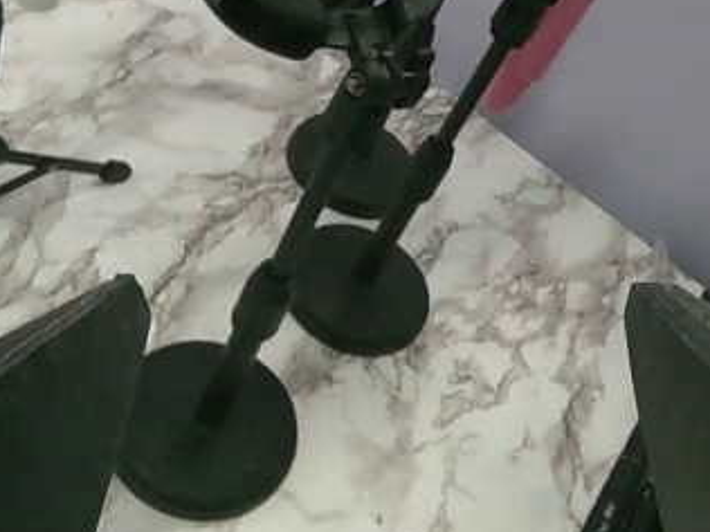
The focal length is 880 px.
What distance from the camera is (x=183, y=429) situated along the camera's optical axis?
1.649ft

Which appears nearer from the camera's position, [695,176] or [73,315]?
[73,315]

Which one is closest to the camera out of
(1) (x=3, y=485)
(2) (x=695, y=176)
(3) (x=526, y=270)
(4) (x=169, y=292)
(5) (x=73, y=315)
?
(1) (x=3, y=485)

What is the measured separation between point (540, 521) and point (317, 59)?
451 millimetres

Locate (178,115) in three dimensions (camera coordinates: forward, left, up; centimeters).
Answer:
(69.0, 13.6, 11.8)

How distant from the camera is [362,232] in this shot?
65.9 centimetres

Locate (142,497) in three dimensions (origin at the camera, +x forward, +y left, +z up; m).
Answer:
(0.484, 0.111, -0.121)

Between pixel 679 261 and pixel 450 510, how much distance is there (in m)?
0.425

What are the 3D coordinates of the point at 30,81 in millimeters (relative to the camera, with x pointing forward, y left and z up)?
(656, 237, 136)

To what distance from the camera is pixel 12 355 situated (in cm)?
11.1

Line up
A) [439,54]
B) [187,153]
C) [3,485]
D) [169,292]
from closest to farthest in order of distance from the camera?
[3,485], [169,292], [187,153], [439,54]

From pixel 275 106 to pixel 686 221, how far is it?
1.332 ft

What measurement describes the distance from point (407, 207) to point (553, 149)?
353 millimetres

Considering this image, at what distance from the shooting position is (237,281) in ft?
1.986

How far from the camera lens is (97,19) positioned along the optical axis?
2.393ft

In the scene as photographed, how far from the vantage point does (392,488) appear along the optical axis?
547 mm

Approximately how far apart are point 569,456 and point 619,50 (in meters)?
0.381

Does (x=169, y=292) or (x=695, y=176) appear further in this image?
(x=695, y=176)

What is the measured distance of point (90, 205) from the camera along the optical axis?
60.2cm

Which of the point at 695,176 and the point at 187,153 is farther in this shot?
the point at 695,176

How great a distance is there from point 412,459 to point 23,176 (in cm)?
30.9

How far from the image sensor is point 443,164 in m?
0.533

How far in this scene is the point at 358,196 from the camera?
685 millimetres
